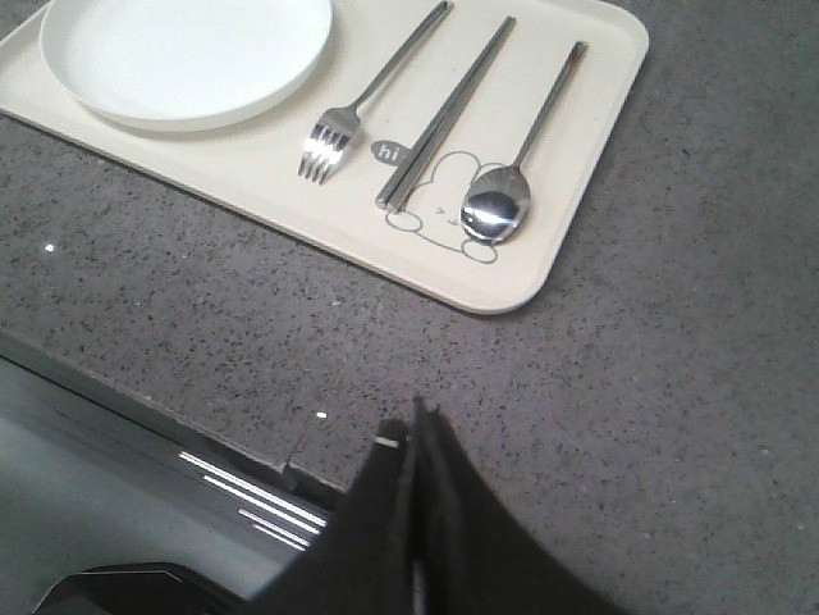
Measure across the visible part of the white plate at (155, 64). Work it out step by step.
True span: about 16.5 cm
Edges: (46, 65), (314, 65)
Apparent span = 314 - 46 = 268 px
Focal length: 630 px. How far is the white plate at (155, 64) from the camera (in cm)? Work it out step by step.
Distance from the camera = focal length * true span / apparent span = 630 * 16.5 / 268 = 38.8 cm
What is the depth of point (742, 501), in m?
0.29
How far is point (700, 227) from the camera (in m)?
0.36
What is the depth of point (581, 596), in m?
0.06
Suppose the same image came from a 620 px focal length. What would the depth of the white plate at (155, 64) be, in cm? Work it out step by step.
Distance from the camera = focal length * true span / apparent span = 620 * 16.5 / 268 = 38.2 cm
